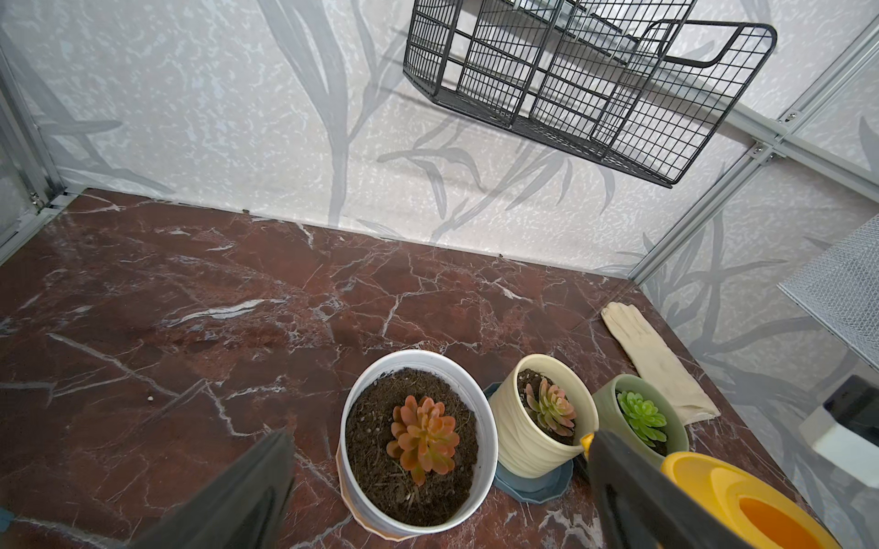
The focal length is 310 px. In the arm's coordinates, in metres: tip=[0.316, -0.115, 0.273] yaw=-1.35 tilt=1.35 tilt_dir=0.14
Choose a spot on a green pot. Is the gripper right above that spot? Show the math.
Green pot: at (611, 420)
Spot straight below the gripper: below the image
Gap right in the image ≈ 0.286 m
Gap up in the image ≈ 0.135 m
Image right, in the arm's axes = (cos(yaw), sin(yaw)) = (cos(-1.35), sin(-1.35)) = (0.219, -0.976)
Image up, in the arm's axes = (-sin(yaw), cos(yaw)) = (0.976, 0.219)
Move = gap right × image right + gap up × image up = 0.286 × (0.219, -0.976) + 0.135 × (0.976, 0.219) = (0.194, -0.250) m
New position = tip + move = (0.316, -0.115) + (0.194, -0.250) = (0.510, -0.365) m
Distance to move = √(0.194² + (-0.250)²) = 0.316 m
Lined up (within 0.02 m)? 0.316 ≥ 0.02, so no
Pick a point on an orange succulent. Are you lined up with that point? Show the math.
Orange succulent: at (425, 441)
Spot straight below the gripper: below the image
Gap right in the image ≈ 0.044 m
Gap up in the image ≈ 0.068 m
Image right, in the arm's axes = (cos(yaw), sin(yaw)) = (cos(-1.35), sin(-1.35)) = (0.219, -0.976)
Image up, in the arm's axes = (-sin(yaw), cos(yaw)) = (0.976, 0.219)
Move = gap right × image right + gap up × image up = 0.044 × (0.219, -0.976) + 0.068 × (0.976, 0.219) = (0.076, -0.028) m
New position = tip + move = (0.316, -0.115) + (0.076, -0.028) = (0.392, -0.143) m
Distance to move = √(0.076² + (-0.028)²) = 0.081 m
Lined up (within 0.02 m)? 0.081 ≥ 0.02, so no
